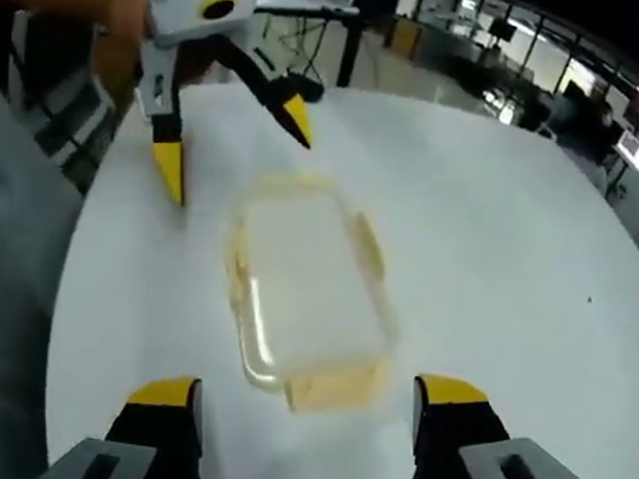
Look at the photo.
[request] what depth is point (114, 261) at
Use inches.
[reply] approximately 7.6 inches
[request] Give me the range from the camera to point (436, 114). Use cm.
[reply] approximately 52.6 centimeters
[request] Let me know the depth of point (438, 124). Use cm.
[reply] approximately 48.9 centimeters
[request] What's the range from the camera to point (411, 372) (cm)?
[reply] approximately 18.6 centimeters
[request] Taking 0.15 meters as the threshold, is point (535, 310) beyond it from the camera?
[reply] yes
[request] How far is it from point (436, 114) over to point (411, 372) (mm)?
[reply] approximately 516 millimeters
